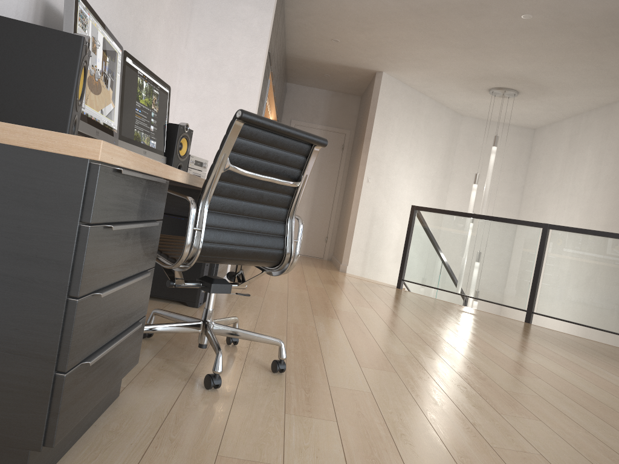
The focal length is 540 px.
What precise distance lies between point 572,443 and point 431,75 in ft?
18.4

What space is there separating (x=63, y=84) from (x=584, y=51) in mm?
5112

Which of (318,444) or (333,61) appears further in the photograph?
(333,61)

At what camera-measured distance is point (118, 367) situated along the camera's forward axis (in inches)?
58.3

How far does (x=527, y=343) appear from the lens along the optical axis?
4.10 m

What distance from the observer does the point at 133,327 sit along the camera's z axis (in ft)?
5.06

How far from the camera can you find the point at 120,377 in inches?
59.8

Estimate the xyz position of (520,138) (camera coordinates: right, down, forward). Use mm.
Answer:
(3440, -1535, 8755)

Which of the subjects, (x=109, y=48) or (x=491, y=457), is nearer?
(x=491, y=457)

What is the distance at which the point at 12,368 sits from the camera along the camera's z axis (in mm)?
1076

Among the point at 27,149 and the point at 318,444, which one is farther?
the point at 318,444

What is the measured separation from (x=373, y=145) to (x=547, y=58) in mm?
2354

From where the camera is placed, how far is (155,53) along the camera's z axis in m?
3.30

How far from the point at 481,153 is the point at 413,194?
162cm

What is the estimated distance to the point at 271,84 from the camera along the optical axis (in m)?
5.27

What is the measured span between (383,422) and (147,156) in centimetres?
186

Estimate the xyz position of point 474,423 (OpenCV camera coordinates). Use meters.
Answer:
(0.63, 0.73, 2.06)

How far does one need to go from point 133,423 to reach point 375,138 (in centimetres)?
606

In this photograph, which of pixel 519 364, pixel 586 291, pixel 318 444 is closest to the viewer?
pixel 318 444

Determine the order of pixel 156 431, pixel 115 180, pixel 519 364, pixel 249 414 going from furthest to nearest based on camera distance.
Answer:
pixel 519 364, pixel 249 414, pixel 156 431, pixel 115 180

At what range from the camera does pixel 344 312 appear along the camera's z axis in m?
4.05

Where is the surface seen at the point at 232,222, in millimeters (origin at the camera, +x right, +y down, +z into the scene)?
(-293, -38, 2041)

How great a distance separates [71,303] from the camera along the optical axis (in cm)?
108
